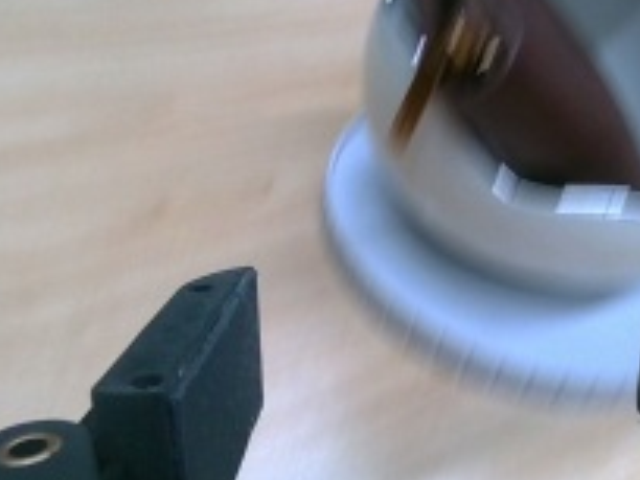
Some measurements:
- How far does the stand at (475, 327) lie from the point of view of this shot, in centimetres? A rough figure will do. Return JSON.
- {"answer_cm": 21}
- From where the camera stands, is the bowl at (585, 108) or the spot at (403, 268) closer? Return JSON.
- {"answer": "bowl at (585, 108)"}
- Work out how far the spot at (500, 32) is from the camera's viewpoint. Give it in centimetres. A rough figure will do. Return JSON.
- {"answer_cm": 16}
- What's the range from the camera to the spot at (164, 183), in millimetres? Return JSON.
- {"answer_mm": 271}
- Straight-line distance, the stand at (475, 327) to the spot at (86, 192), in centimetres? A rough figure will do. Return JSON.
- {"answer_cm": 15}
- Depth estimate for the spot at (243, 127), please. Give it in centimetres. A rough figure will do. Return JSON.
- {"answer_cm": 30}
